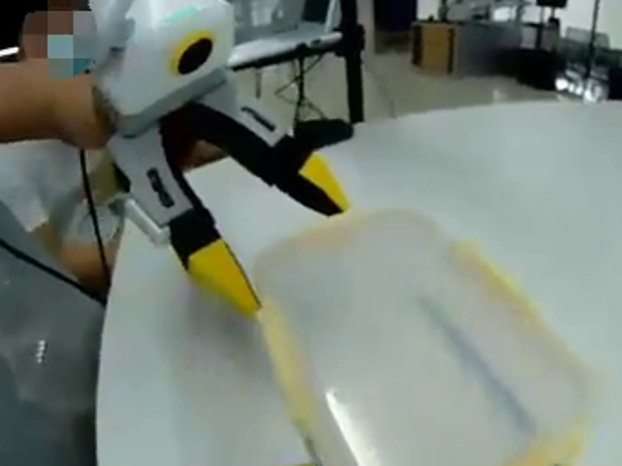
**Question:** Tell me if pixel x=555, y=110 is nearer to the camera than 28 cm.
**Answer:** no

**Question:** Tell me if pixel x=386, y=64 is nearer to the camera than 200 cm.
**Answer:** no

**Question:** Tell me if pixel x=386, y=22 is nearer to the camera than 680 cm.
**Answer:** yes

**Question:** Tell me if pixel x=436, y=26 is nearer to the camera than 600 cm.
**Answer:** yes

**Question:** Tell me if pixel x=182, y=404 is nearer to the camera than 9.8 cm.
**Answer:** no

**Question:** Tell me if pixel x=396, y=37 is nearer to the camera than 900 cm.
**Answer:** yes

